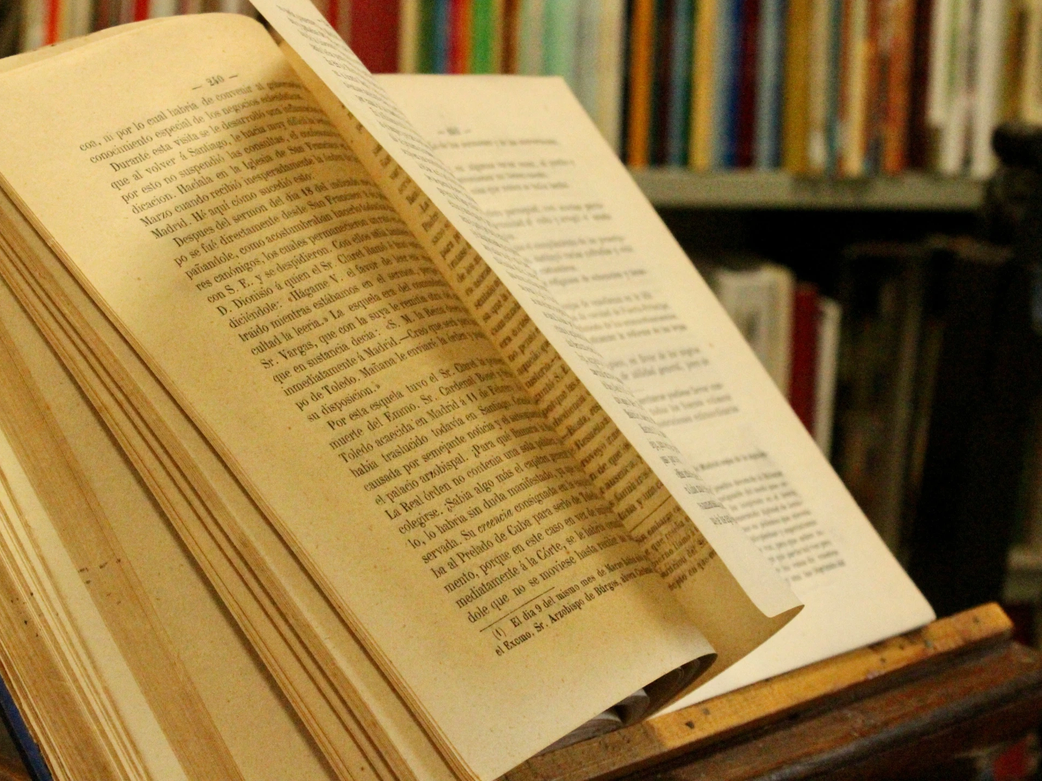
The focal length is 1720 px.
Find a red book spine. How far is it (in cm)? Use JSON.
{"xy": [804, 352], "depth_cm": 165.6}
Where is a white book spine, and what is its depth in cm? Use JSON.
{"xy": [959, 65], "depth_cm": 163.2}
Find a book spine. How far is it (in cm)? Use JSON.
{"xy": [853, 54], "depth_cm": 161.1}
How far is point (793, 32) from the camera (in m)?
1.606
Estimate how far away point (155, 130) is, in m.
0.900
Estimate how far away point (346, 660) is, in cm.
85.5
